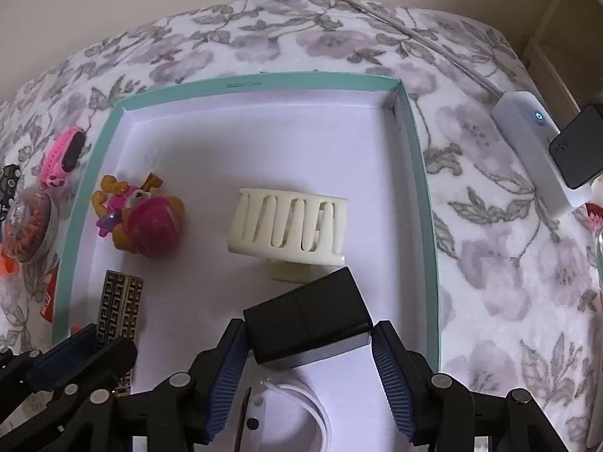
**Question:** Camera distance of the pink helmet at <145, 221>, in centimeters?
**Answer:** about 13.6 cm

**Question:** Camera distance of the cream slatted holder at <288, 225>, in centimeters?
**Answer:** about 12.2 cm

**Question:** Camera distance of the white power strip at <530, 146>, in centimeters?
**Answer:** about 17.3 cm

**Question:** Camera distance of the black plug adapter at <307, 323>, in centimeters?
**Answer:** about 11.2 cm

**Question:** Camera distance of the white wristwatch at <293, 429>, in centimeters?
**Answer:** about 13.9 cm

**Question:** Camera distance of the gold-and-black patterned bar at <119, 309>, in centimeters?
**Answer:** about 13.2 cm

